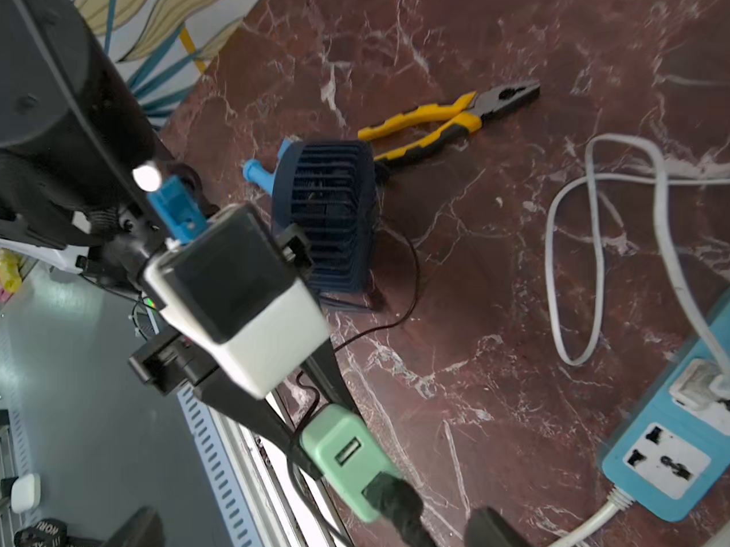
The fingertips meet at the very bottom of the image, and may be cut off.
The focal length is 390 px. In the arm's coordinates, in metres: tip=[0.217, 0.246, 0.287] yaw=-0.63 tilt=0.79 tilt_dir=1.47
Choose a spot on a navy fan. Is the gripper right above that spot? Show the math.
Navy fan: pixel (324, 218)
Going straight down, the gripper lands at: (393, 472)
Gap right in the image: about -0.080 m
Gap up in the image: about 0.158 m
Image right, in the arm's axes = (cos(yaw), sin(yaw)) = (cos(-0.63), sin(-0.63)) = (0.808, -0.589)
Image up, in the arm's axes = (-sin(yaw), cos(yaw)) = (0.589, 0.808)
Move = gap right * image right + gap up * image up = -0.080 * (0.808, -0.589) + 0.158 * (0.589, 0.808) = (0.028, 0.175) m
Target = tip + move = (0.217, 0.246) + (0.028, 0.175) = (0.245, 0.421) m
Length of the move = sqrt(0.028^2 + 0.175^2) = 0.177 m
Lined up (within 0.02 m)? 0.177 >= 0.02, so no
